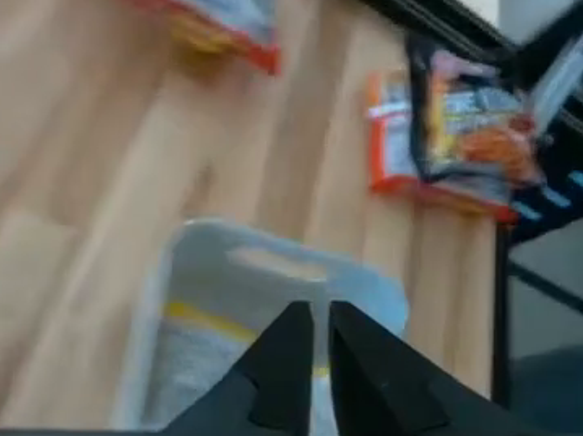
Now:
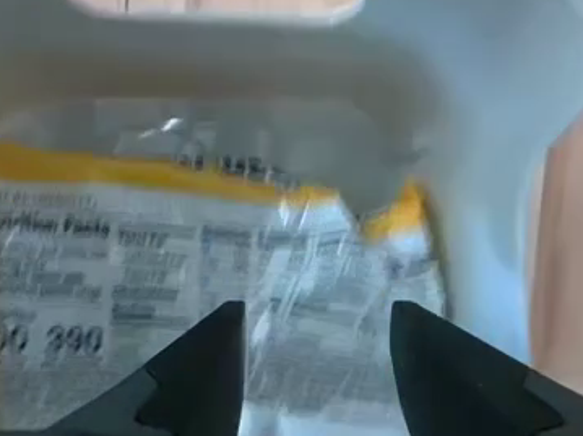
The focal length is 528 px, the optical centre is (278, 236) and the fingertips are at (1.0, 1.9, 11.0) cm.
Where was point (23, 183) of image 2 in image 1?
[179, 317]
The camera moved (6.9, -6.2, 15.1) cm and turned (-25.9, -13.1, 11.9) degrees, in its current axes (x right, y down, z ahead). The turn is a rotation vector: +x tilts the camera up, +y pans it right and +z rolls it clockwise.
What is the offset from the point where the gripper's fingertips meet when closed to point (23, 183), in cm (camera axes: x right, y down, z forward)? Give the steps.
Same point in image 1: (179, 317)
Lens distortion: small
Corrected for the turn = (179, 317) rotated by (25.9, 13.1, -11.9) degrees = (295, 81)
Disparity in x = 295 − 23 = 272 px
Pixels from centre = 295 − 278 = 17 px
Depth = (focal length × move right − pixels from centre × move ahead) ÷ disparity = (528 × 6.9 − 17 × 15.1) ÷ 272 = (3643.2 − 256.7) ÷ 272 = 3386.5 ÷ 272 = 12.5 cm
Right of the camera = (x − centre x) × depth ÷ focal length = (23 − 278) × 12.5 ÷ 528 = -6.0 cm
Down from the camera = (y − centre y) × depth ÷ focal length = (183 − 236) × 12.5 ÷ 528 = -1.3 cm
From the fingertips = (right, down, depth) − fingertips = (-6.0, -1.3, 12.5) − (1.0, 1.9, 11.0) = (-7.0, -3.2, 1.5) cm
Between the fingers? no
